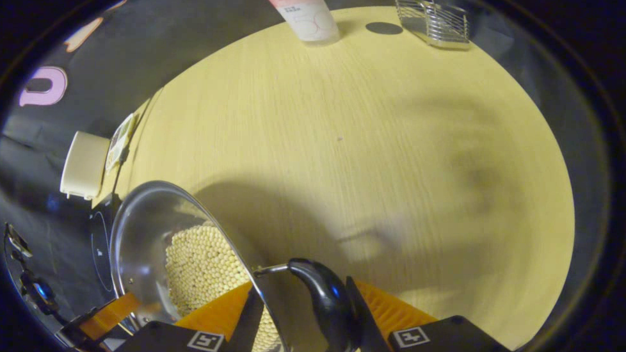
Tell me the distance from the camera to the surface at (355,208).
From the lens, the surface at (355,208) is about 16.4cm away.
Between the surface at (431,314) and the surface at (261,240), how far is it?
Taking depth into account, the surface at (261,240) and the surface at (431,314) are 17.7cm apart.
I want to know how far the surface at (165,74) is from the camera.
From where the picture was taken, the surface at (165,74) is about 34.2cm away.
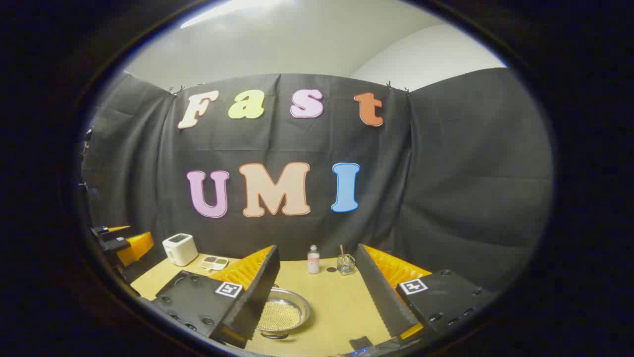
Tell me the distance from the camera to the surface at (321,123).
From the lens, the surface at (321,123) is about 92.5cm away.
Between the surface at (190,159) and the surface at (321,123), how far is it?
Taking depth into account, the surface at (321,123) and the surface at (190,159) are 82.9cm apart.
I want to know how far the surface at (278,209) is from the camera.
From where the picture was taken, the surface at (278,209) is about 84.2cm away.
